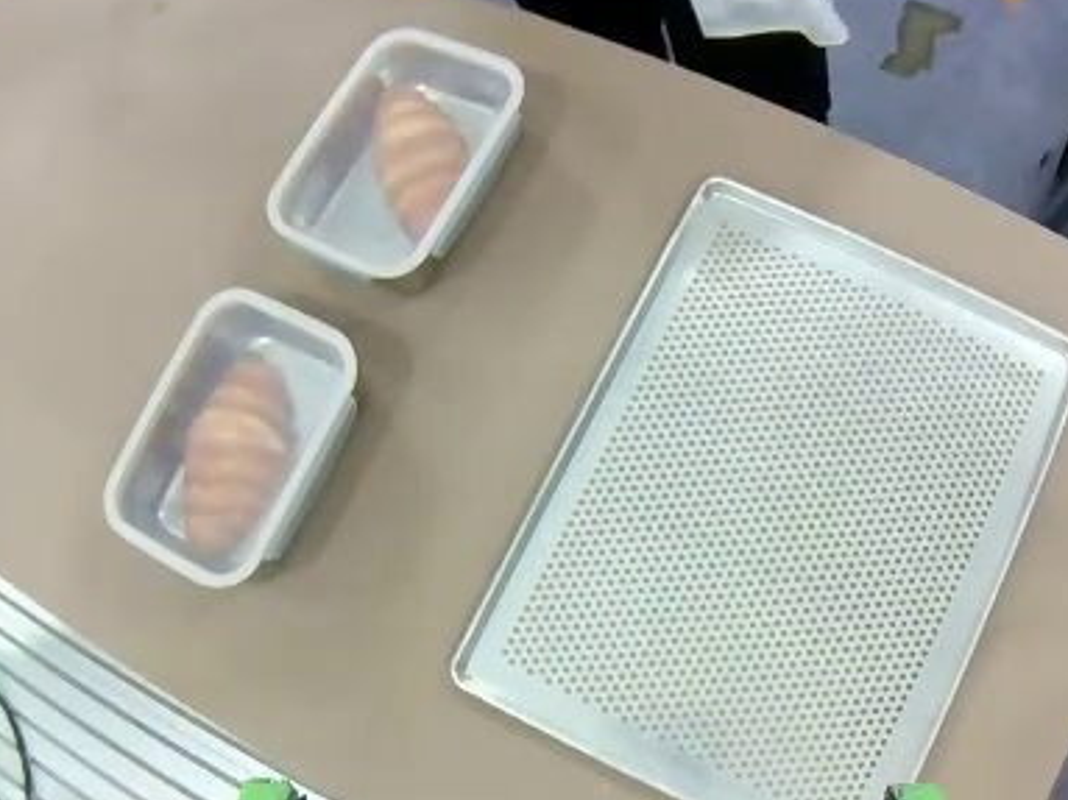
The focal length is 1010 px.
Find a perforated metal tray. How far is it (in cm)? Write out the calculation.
Pixel: (776, 514)
Edge pixels: (578, 421), (982, 623)
Apparent size = sqrt((982 - 578)^2 + (623 - 421)^2) = 452 px
Actual size: about 30.8 cm
Depth = focal length * actual size / apparent size = 1010 * 30.8 / 452 = 68.8 cm
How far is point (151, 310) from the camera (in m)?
0.737
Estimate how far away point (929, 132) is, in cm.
167.1
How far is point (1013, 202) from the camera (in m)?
1.636
